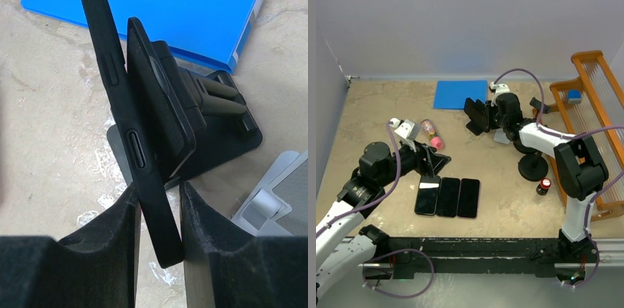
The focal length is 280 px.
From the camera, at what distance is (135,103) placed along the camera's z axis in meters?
0.125

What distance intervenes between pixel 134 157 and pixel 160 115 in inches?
0.84

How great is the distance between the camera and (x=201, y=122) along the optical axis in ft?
0.383

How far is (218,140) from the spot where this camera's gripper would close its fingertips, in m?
0.085

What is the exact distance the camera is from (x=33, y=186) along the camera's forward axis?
26.0 centimetres

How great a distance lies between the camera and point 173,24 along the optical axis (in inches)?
9.21

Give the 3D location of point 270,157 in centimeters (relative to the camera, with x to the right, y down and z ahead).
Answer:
(9.1, 0.3, 21.4)

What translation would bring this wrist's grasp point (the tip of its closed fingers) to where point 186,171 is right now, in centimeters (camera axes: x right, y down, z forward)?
(2.1, -0.4, 6.6)

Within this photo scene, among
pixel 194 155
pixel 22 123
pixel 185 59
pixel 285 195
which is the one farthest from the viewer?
pixel 22 123

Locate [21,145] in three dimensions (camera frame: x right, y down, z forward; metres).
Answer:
(-0.126, -0.008, 0.269)

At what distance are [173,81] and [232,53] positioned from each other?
0.115 m

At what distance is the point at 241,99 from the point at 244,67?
0.153 ft

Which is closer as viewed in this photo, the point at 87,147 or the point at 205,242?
the point at 205,242

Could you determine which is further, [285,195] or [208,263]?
[285,195]

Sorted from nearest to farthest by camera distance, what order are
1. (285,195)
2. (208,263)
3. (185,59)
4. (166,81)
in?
(208,263) < (166,81) < (285,195) < (185,59)

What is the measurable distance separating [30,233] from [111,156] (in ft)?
0.338

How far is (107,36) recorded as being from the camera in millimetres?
131

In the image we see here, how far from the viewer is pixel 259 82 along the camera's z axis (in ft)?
0.733

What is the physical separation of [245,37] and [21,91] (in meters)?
0.213

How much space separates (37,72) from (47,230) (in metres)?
0.151

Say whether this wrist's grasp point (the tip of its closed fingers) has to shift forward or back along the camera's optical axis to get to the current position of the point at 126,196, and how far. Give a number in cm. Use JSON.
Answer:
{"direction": "back", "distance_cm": 3.0}

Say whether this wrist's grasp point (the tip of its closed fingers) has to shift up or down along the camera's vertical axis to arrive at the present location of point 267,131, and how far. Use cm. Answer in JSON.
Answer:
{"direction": "up", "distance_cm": 3.5}

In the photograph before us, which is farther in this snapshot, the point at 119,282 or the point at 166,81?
the point at 166,81

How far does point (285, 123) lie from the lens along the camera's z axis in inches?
8.45

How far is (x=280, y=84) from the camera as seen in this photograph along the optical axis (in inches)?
8.63

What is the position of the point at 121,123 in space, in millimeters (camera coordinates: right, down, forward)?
(-14, -13, 123)

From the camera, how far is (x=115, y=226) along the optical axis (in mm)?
85
